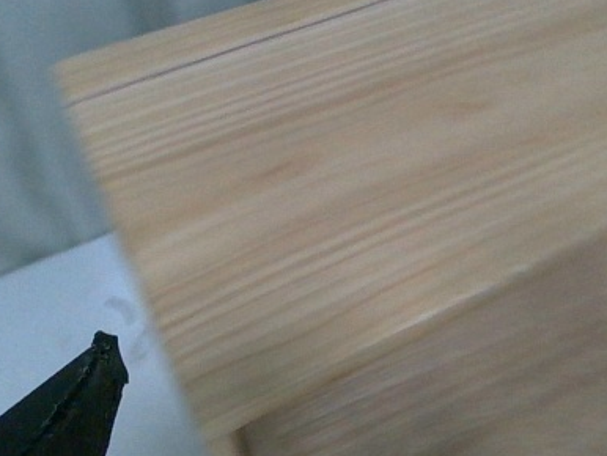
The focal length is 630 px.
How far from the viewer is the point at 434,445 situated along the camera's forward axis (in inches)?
11.20

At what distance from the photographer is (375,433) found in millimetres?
289

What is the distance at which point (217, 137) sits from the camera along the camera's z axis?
0.978 feet

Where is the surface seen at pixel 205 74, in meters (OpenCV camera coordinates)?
(-0.054, -0.084, 0.343)

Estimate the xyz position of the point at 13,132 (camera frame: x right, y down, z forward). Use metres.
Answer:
(-0.209, -0.069, 0.449)

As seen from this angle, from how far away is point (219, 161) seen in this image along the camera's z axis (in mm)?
286

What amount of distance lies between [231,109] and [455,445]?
7.53 inches

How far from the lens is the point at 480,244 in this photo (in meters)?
0.241

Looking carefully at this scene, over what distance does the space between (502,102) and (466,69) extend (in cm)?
3.3

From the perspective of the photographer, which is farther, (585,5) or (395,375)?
(585,5)

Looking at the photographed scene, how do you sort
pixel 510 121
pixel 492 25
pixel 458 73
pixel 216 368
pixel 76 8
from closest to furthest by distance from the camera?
pixel 216 368 < pixel 510 121 < pixel 458 73 < pixel 492 25 < pixel 76 8

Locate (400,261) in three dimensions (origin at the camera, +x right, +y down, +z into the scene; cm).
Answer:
(3.7, 1.3, 23.8)

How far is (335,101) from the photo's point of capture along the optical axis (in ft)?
1.022

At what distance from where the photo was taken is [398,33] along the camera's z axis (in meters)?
0.359

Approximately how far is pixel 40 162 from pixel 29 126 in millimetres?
40

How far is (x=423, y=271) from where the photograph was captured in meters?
0.233

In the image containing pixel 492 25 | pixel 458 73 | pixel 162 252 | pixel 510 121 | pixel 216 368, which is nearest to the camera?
pixel 216 368

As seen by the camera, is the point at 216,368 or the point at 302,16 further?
the point at 302,16

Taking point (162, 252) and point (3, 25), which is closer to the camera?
point (162, 252)

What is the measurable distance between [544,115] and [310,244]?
13.3 centimetres

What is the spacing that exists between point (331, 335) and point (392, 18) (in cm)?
23.4

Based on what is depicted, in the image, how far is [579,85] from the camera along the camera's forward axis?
1.006ft
